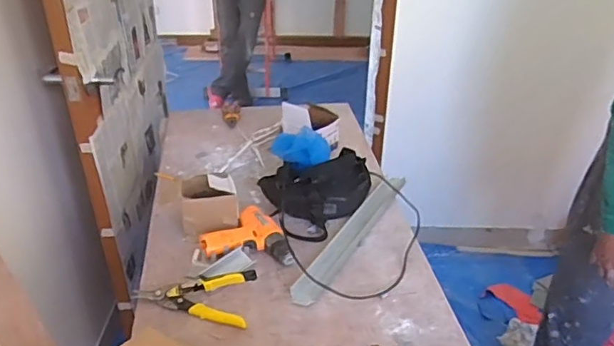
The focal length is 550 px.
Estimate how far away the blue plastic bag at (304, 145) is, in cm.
133.8
